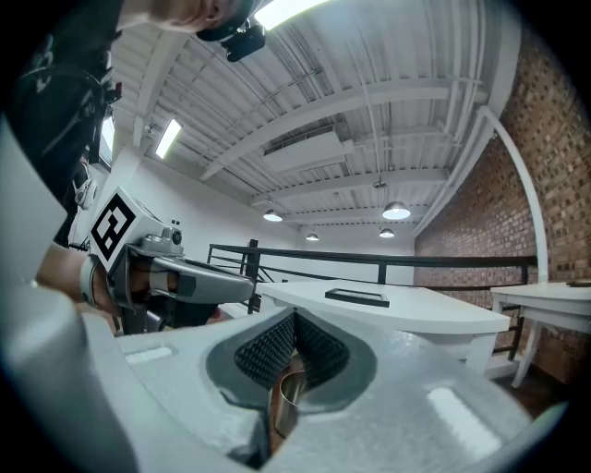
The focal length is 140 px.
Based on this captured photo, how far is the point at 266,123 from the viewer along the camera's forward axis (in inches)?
77.10

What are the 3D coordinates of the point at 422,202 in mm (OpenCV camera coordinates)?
(3948, -1070, 3453)

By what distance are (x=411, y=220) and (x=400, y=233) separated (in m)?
0.682

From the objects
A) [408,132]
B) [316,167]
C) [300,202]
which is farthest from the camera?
[300,202]

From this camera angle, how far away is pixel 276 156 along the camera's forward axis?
7.603 feet

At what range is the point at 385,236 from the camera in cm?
442.4

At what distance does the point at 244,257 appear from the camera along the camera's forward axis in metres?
3.140

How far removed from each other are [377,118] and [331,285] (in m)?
2.465

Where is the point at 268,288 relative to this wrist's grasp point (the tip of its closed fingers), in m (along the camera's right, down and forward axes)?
(-0.075, 0.096, 0.274)

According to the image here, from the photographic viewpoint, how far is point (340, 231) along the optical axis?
19.278 feet

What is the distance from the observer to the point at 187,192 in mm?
2991

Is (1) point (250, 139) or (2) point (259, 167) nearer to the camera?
(1) point (250, 139)

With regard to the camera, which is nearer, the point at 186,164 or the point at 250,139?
the point at 250,139

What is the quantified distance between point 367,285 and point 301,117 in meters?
2.098

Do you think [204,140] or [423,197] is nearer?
[204,140]

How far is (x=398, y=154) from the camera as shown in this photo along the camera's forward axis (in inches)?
83.29

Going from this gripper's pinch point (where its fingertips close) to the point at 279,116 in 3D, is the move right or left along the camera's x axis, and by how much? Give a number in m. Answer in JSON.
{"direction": "left", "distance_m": 0.275}

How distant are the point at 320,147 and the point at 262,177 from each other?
6.748 feet

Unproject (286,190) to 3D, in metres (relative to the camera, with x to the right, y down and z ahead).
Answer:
(-0.294, -1.321, 3.886)

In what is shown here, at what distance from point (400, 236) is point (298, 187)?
4.471 m

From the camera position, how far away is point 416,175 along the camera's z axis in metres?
2.276

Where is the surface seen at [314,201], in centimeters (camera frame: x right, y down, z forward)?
(58.0, -116.0, 453.5)

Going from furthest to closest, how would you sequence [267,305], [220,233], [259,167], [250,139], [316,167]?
[220,233] > [259,167] > [316,167] > [250,139] > [267,305]

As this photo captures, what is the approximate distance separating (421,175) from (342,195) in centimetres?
215.7

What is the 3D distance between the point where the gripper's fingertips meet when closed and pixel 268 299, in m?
0.307

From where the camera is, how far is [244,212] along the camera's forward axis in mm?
4399

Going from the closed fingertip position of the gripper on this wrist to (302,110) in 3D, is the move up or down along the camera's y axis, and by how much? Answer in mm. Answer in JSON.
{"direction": "up", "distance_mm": 1801}
